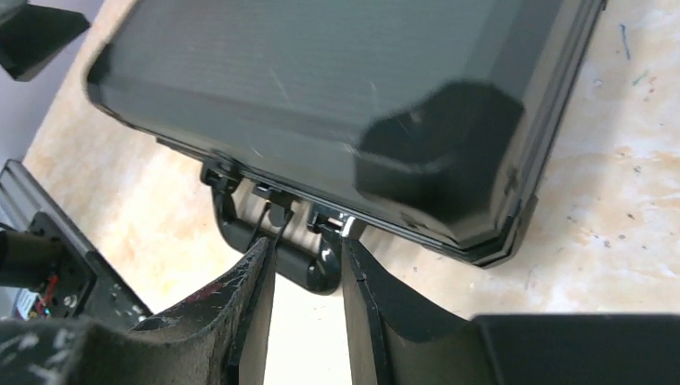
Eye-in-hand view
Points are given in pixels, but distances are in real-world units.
Straight-line distance, point [205, 96] to point [628, 266]: 25.5 cm.
Between point [168, 206] and point [650, 99], the greater distance from the camera belongs to point [168, 206].
The camera is separated from point [140, 101] by 28.1 cm.
Of the two, point [177, 205] and point [281, 51], the farther is point [177, 205].
Relative to the camera, point [628, 266] sits at a depth of 20.9 cm.
In the real scene, point [140, 101] and point [650, 99] are separated by 31.8 cm, point to point.
